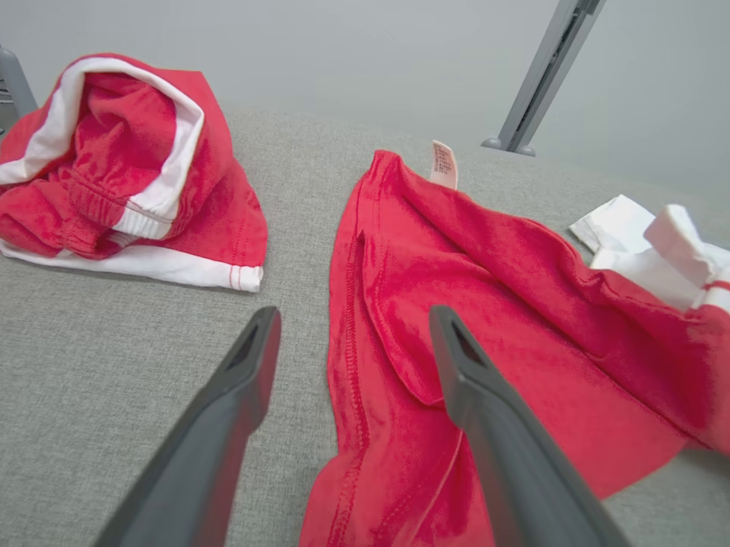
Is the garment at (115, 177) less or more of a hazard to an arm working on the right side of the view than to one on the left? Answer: less
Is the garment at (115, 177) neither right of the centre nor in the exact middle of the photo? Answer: yes
